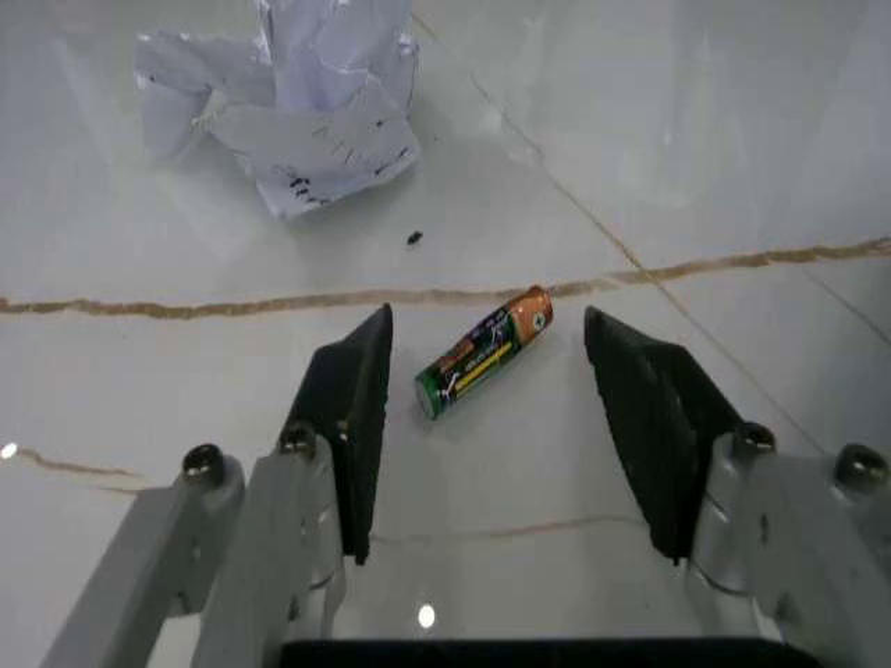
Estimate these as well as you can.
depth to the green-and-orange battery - 131mm
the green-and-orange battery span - 48mm
